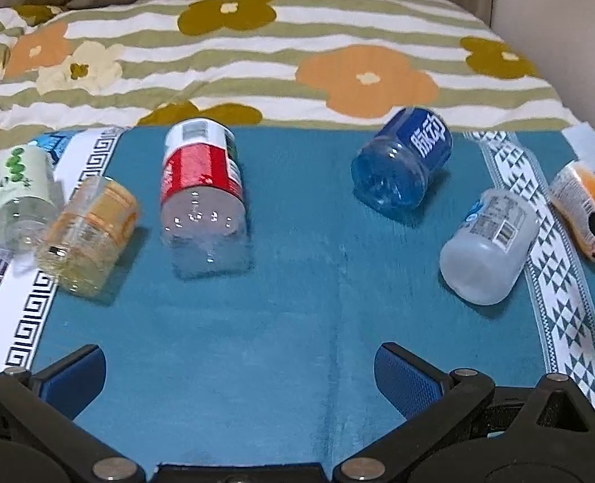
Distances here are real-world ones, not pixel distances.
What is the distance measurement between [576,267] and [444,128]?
16.9 cm

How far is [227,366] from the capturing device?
263 mm

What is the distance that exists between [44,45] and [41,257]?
1006 mm

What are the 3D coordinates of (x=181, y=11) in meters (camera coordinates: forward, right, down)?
(0.953, -0.284, -0.608)

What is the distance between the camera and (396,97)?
2.437ft

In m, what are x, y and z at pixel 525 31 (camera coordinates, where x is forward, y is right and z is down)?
(0.975, 0.679, -0.598)

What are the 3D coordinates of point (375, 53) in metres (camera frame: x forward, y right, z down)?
(0.826, 0.176, -0.398)

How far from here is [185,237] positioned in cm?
28.3

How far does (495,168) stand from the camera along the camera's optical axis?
0.381m

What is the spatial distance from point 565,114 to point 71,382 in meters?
0.872

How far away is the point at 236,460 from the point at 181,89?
72.2 cm

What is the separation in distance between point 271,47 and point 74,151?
586 mm

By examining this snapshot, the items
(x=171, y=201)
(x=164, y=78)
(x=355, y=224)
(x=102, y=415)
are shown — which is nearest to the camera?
(x=102, y=415)

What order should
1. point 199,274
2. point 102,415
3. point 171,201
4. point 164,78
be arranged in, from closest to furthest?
1. point 102,415
2. point 171,201
3. point 199,274
4. point 164,78

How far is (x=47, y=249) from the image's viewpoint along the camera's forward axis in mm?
247

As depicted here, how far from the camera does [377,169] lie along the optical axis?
0.319 metres

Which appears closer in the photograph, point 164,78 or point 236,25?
point 164,78

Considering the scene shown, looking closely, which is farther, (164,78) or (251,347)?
(164,78)

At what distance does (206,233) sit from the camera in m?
0.284

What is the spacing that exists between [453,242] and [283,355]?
0.450 ft

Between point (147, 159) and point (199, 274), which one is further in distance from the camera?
point (147, 159)

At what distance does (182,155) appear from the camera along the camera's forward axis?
303mm

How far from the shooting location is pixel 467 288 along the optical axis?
0.283 metres
